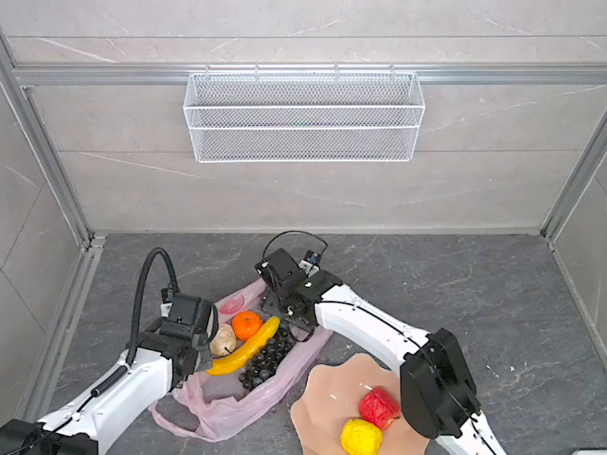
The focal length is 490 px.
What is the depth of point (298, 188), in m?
1.164
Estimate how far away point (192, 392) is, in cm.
87.5
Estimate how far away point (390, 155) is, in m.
0.976
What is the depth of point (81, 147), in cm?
108.5
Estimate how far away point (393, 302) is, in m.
1.099
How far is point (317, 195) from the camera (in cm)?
118.6
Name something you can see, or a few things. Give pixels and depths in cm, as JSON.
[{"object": "yellow fake lemon", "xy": [359, 436], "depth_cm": 83.8}]
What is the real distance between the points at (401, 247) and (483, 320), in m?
0.264
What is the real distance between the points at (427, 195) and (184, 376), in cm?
77.8
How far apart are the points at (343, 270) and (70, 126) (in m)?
0.679
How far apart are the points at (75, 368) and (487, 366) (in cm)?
84.1
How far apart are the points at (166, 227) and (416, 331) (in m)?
0.797
